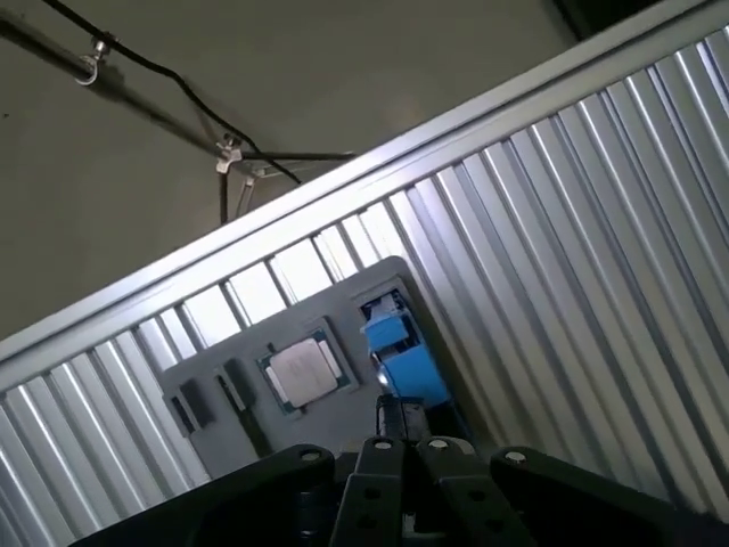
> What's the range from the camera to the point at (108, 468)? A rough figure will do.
Around 35 cm.
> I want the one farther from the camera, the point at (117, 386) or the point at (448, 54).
The point at (448, 54).
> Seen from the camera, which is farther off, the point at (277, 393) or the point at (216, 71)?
The point at (216, 71).
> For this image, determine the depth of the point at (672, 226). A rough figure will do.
Around 35 cm.
